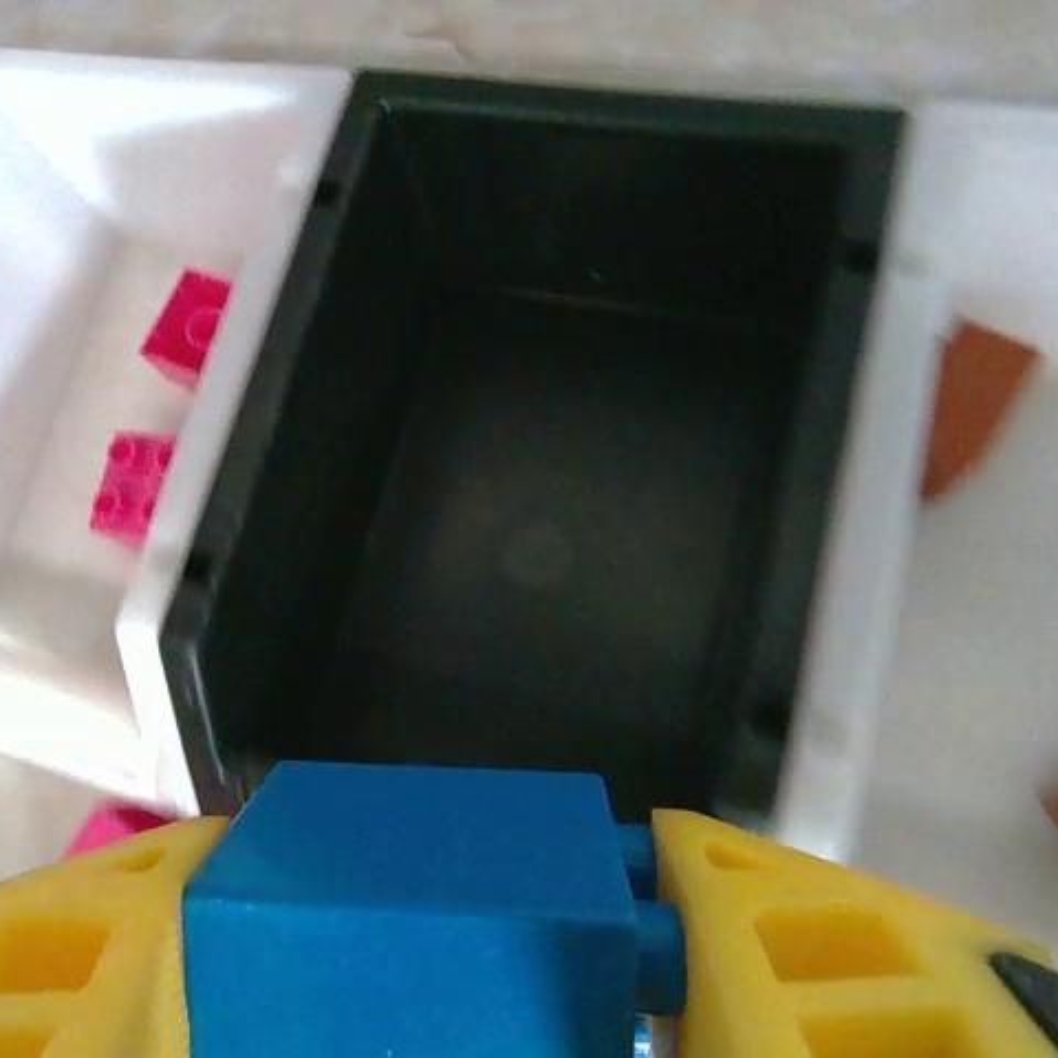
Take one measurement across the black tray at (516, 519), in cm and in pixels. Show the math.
Real span ≈ 11.7 cm
Opposite edges: (245, 400), (828, 512)
Span in the image = √((828 - 245)² + (512 - 400)²) = 594 px
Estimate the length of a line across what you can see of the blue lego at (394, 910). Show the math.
Real span ≈ 4.0 cm
Opposite edges: (184, 910), (673, 910)
Span in the image = 673 - 184 = 489 px
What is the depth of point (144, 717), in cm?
19.6
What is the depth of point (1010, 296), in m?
0.197
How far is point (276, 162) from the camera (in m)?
0.230
